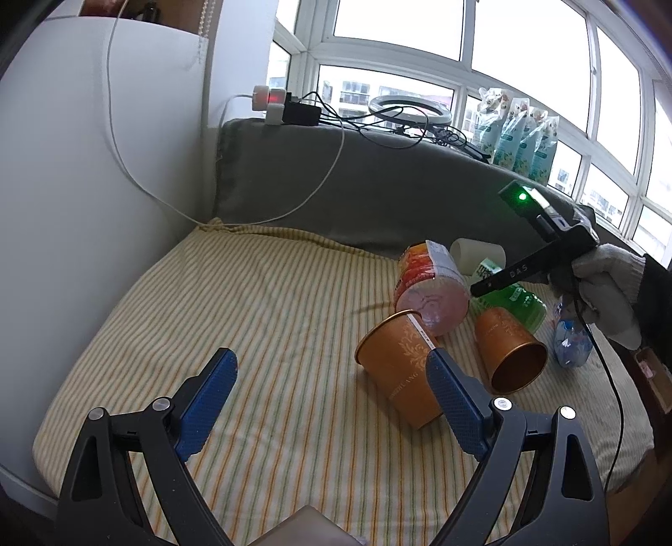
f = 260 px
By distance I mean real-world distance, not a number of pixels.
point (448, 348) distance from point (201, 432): 10.5 inches
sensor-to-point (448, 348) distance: 10.4 inches
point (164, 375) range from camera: 7.5 inches
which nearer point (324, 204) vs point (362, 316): Point (362, 316)
